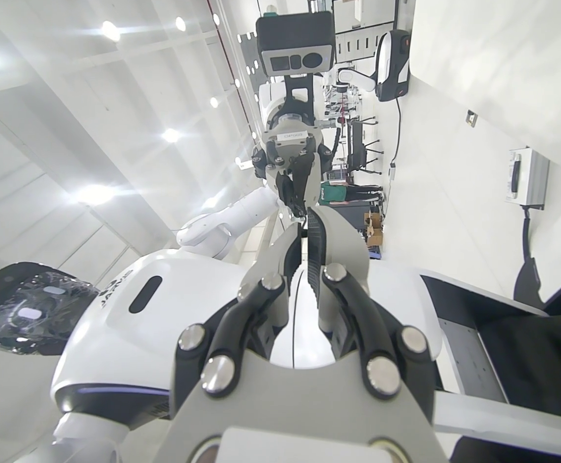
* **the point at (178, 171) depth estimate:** 505.0 cm
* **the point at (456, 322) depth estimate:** 47.7 cm
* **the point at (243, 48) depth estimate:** 591.0 cm
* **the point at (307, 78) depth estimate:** 24.0 cm
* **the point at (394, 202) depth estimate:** 328.0 cm
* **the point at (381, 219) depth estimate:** 433.8 cm
